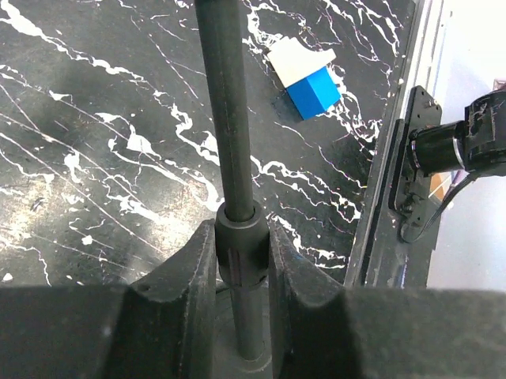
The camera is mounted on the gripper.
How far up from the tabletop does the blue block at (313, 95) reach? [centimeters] 3.2
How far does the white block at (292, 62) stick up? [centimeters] 4.4
